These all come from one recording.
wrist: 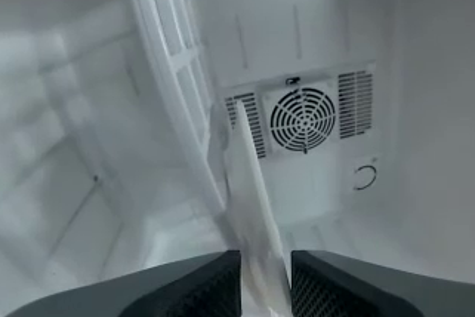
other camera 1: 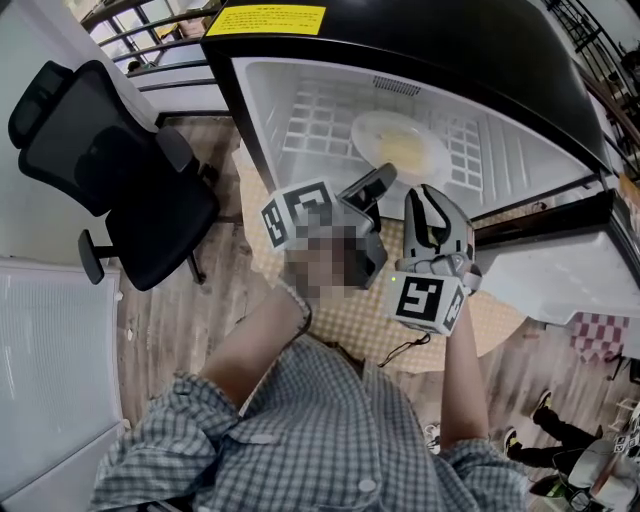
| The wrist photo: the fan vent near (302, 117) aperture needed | 83 mm. |
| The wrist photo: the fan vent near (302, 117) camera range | 261 mm. |
